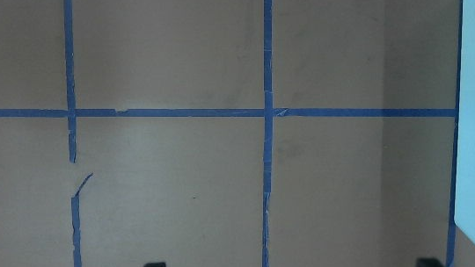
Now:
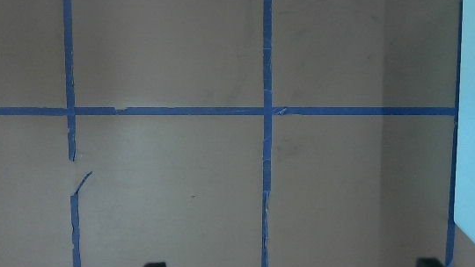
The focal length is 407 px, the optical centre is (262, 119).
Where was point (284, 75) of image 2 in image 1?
[284, 77]
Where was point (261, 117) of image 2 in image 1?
[262, 118]
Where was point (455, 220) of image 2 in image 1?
[455, 221]
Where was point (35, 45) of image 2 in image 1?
[36, 47]
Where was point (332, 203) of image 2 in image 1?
[332, 204]
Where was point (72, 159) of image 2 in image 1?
[73, 161]
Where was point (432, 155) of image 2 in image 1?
[432, 157]
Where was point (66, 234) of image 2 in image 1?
[67, 235]
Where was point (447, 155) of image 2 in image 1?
[447, 156]
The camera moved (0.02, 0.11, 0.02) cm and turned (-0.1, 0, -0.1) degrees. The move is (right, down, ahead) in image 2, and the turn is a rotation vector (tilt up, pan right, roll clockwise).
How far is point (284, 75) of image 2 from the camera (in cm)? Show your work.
Match in image 1: (284, 77)
Lens distortion: small
Without the rotation = (284, 77) rotated by (0.1, 0, 0.1) degrees = (284, 76)
Parallax in y = 76 - 75 = 1 px, too small to triangulate
Depth ~ 50.4 cm
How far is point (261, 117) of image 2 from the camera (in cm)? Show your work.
Match in image 1: (262, 118)
Lens distortion: small
Without the rotation = (262, 118) rotated by (0.1, 0, 0.1) degrees = (262, 117)
Parallax in x = 262 - 261 = 1 px, too small to triangulate
Depth ~ 51.0 cm
